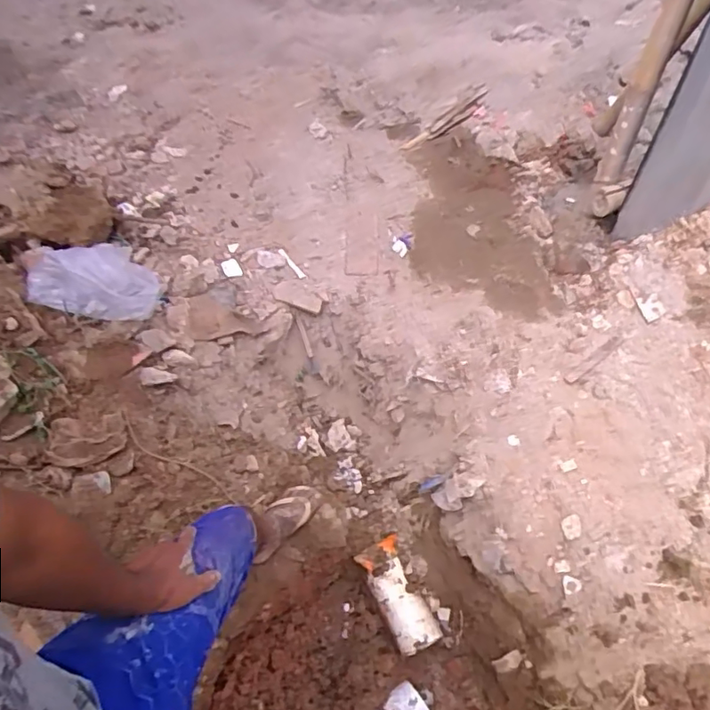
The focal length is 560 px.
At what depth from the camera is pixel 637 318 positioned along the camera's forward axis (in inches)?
59.01

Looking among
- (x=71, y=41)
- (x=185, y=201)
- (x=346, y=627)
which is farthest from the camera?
(x=71, y=41)

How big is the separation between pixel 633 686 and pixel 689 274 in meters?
1.09

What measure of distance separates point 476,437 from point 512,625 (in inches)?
17.30

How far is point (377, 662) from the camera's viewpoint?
1388 mm

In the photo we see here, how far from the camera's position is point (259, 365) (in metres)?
1.45

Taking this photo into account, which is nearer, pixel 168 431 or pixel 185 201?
pixel 168 431

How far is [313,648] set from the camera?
4.606ft

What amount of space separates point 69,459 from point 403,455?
80.5 cm

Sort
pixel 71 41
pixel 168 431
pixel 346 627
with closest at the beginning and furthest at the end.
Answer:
pixel 168 431 → pixel 346 627 → pixel 71 41

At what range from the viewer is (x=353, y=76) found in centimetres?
186.6

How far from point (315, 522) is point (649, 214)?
4.290ft

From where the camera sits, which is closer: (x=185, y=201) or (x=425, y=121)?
(x=185, y=201)

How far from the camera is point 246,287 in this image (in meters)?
1.48

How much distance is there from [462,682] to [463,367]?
2.598 ft

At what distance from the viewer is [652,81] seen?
4.627 feet

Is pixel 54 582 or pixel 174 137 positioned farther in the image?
pixel 174 137

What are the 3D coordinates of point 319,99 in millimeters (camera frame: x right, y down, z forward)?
(-115, -838, 1833)

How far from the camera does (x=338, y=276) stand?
1543mm

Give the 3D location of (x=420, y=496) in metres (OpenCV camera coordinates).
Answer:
(0.171, 0.372, 1.466)

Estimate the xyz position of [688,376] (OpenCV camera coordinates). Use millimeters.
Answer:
(856, 56, 1436)

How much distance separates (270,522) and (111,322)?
0.58 meters

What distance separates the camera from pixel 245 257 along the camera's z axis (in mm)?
1532
